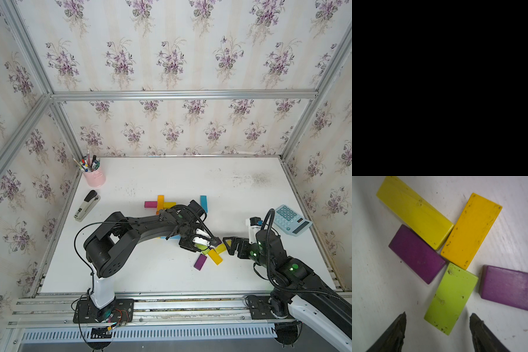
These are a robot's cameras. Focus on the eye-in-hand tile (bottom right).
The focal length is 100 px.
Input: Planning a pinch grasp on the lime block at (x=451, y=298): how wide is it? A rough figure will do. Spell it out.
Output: Three centimetres.
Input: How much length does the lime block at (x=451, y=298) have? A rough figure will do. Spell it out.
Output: Six centimetres.
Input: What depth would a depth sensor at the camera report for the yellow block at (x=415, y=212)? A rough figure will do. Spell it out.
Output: Ten centimetres.
